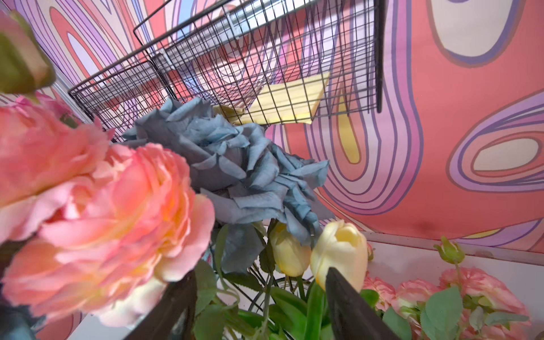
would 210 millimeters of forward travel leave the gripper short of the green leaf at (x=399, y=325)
no

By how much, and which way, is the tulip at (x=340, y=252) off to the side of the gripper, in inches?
Something like 1.7 inches to the right.

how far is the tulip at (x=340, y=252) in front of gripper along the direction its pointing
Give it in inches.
0.6 inches forward.

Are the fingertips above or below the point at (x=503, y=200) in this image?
The fingertips appear below the point at (x=503, y=200) in the image.

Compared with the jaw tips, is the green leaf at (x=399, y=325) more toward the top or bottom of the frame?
The green leaf at (x=399, y=325) is closer to the bottom edge than the jaw tips.

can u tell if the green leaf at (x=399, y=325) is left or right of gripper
right

